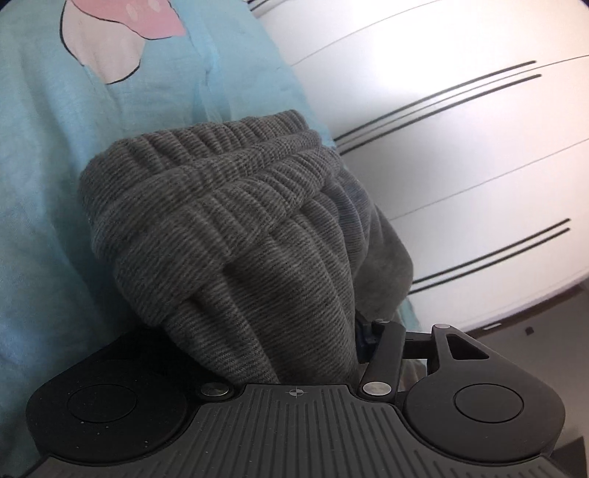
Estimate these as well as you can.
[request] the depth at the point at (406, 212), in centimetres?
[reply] 125.9 cm.
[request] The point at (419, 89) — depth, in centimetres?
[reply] 97.3 cm.
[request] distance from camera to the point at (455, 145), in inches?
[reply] 41.5 in.
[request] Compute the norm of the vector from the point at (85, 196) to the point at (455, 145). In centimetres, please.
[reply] 133.7 cm.
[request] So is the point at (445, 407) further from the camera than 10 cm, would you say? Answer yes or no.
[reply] No.
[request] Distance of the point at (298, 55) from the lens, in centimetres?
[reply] 101.2 cm.
